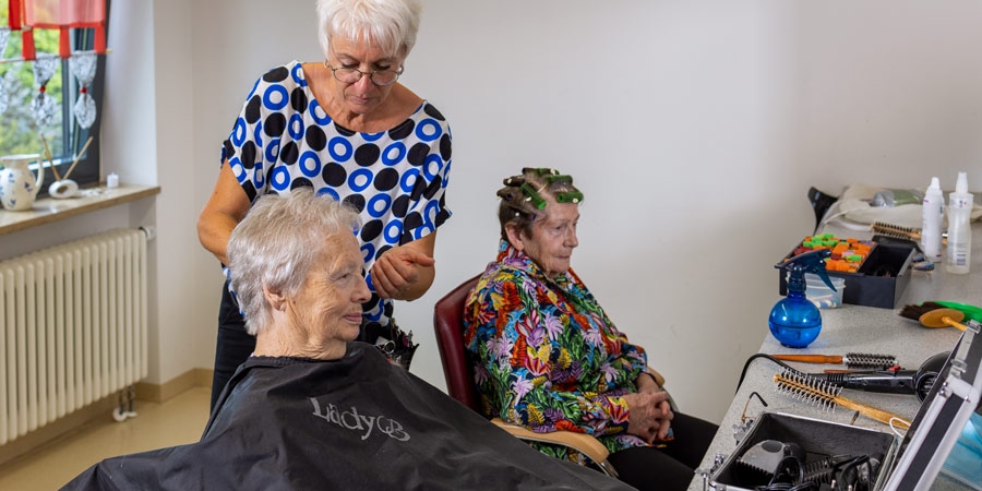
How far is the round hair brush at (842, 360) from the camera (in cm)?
199.1
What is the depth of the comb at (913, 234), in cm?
283.4
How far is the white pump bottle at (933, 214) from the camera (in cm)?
265.4
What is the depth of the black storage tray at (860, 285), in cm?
238.3
